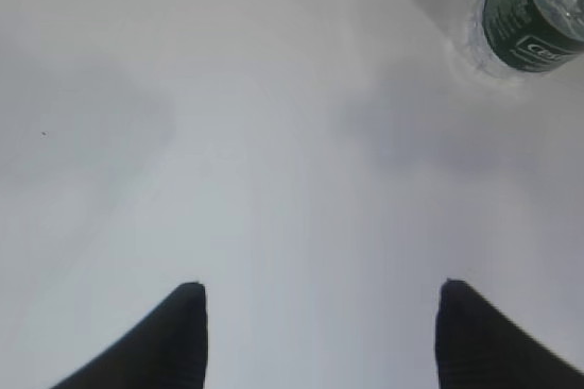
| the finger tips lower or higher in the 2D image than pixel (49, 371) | higher |
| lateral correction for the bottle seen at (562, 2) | right |
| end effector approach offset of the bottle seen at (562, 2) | 5.7 in |
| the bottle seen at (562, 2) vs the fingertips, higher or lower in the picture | higher |
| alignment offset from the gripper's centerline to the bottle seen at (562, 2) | 4.2 in to the right and 2.5 in up |
